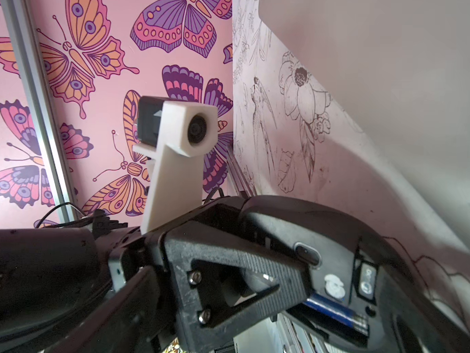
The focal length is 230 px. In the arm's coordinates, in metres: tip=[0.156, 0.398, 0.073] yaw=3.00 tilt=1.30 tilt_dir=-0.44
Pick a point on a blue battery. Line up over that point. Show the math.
Blue battery: pixel (333, 310)
Spot straight below the gripper: (333, 266)
Gap right in the picture ≈ -0.001 m
Gap up in the picture ≈ -0.022 m
Picture right, in the arm's axes = (cos(yaw), sin(yaw)) = (cos(3.00), sin(3.00)) = (-0.990, 0.141)
Picture up, in the arm's axes = (-sin(yaw), cos(yaw)) = (-0.141, -0.990)
Move = gap right × picture right + gap up × picture up = -0.001 × (-0.990, 0.141) + (-0.022) × (-0.141, -0.990) = (0.004, 0.022) m
Target = tip + move = (0.156, 0.398) + (0.004, 0.022) = (0.160, 0.420) m
Distance to move = √(0.004² + 0.022²) = 0.022 m
Lined up already (within 0.02 m)? 0.022 ≥ 0.02, so no
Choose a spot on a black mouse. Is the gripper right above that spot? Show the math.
Black mouse: pixel (333, 233)
Spot straight below the gripper: (333, 266)
Gap right in the picture ≈ -0.006 m
Gap up in the picture ≈ 0.011 m
Picture right, in the arm's axes = (cos(yaw), sin(yaw)) = (cos(3.00), sin(3.00)) = (-0.990, 0.141)
Picture up, in the arm's axes = (-sin(yaw), cos(yaw)) = (-0.141, -0.990)
Move = gap right × picture right + gap up × picture up = -0.006 × (-0.990, 0.141) + 0.011 × (-0.141, -0.990) = (0.004, -0.012) m
Target = tip + move = (0.156, 0.398) + (0.004, -0.012) = (0.160, 0.386) m
Distance to move = √(0.004² + (-0.012)²) = 0.013 m
Lined up (within 0.02 m)? 0.013 < 0.02, so yes
